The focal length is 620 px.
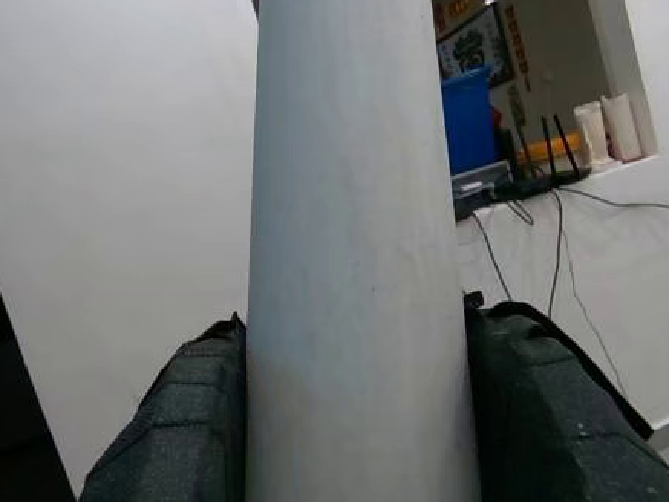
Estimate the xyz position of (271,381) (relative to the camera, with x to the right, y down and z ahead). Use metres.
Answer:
(-0.009, 0.018, 0.086)

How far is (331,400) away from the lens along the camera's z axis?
0.264 ft

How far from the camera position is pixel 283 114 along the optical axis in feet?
0.308

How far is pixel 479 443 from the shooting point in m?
0.088

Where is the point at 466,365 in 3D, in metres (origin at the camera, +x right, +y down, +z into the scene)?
(0.019, 0.016, 0.089)

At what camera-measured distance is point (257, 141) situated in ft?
0.322

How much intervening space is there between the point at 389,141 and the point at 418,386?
35mm

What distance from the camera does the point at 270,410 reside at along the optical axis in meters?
0.085

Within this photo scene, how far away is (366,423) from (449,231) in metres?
0.032

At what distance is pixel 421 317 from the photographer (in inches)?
3.32

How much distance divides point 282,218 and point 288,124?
0.047 feet

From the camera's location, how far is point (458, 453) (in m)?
0.083

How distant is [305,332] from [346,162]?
0.081ft

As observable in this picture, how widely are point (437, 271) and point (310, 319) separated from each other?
20 millimetres

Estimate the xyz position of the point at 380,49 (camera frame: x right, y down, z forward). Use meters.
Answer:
(0.007, -0.030, 0.093)

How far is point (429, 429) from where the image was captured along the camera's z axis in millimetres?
81

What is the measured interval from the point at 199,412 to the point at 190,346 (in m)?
0.018

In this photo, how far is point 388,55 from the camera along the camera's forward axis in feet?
0.306
